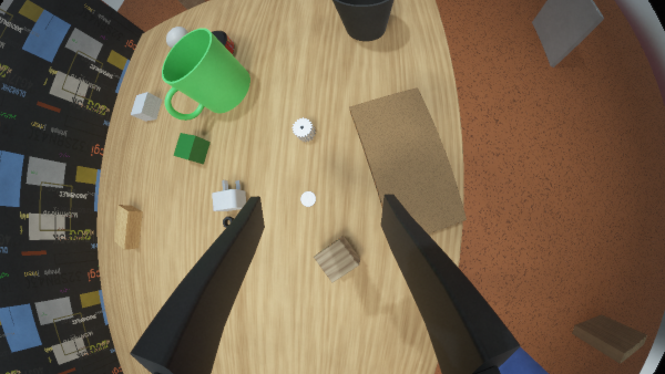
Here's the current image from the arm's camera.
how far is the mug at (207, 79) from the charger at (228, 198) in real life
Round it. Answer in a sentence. The direct distance between the charger at (228, 198) and the mug at (207, 79) works out to 16 centimetres.
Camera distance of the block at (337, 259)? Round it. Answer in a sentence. From the viewpoint of this photo, the block at (337, 259) is 24 centimetres away.
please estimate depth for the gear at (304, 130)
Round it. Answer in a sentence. In this image, the depth of the gear at (304, 130) is roughly 28 centimetres.
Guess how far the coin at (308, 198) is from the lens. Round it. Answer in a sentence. From where the picture was taken, the coin at (308, 198) is about 29 centimetres away.
